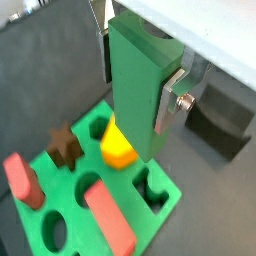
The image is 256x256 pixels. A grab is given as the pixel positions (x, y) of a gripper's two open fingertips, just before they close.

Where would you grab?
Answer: [[47, 166], [81, 137]]

